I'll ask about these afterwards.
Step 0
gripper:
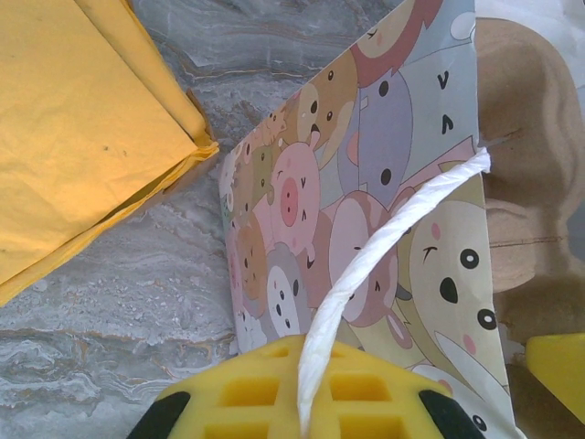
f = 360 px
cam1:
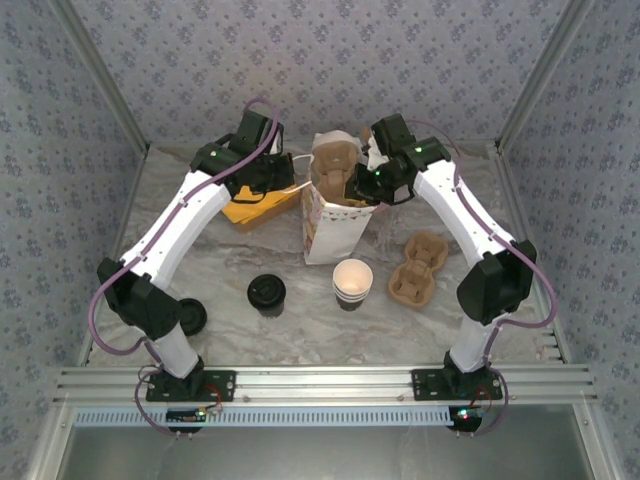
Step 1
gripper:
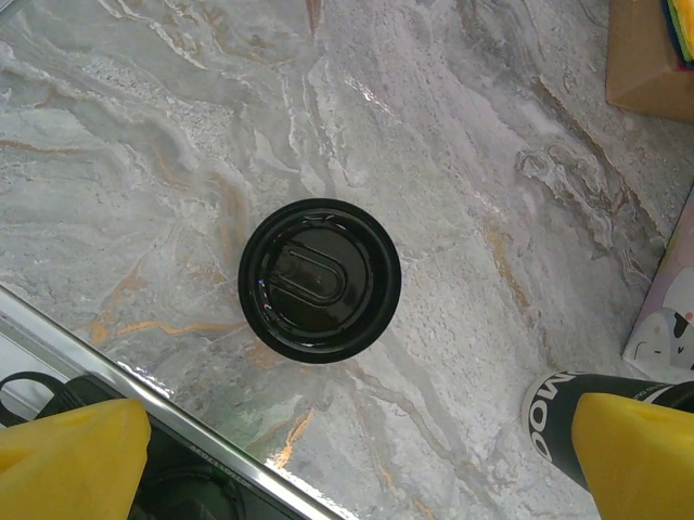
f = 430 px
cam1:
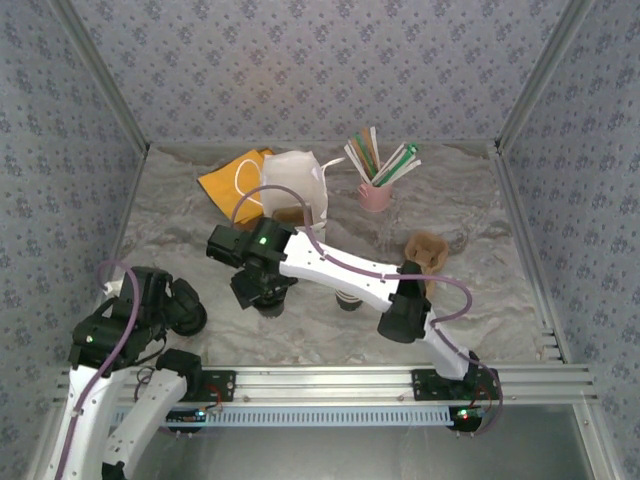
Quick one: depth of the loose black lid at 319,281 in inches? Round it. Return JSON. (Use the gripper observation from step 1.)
{"estimate_in": 10}

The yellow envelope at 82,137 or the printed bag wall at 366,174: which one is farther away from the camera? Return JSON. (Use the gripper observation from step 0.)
{"estimate": "yellow envelope"}

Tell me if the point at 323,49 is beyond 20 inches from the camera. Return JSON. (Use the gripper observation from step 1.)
{"estimate": false}

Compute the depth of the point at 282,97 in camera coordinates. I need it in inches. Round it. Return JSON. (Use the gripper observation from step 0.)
{"estimate_in": 16}

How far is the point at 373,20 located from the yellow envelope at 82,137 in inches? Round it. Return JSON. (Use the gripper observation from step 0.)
{"estimate_in": 15}

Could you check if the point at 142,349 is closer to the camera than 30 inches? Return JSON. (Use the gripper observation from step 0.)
{"estimate": true}

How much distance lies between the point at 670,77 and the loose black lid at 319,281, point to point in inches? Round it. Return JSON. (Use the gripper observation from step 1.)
{"estimate_in": 11}

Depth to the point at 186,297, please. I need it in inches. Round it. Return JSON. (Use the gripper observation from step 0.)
{"estimate_in": 13}

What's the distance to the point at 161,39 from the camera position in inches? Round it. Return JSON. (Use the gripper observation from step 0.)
{"estimate_in": 14}

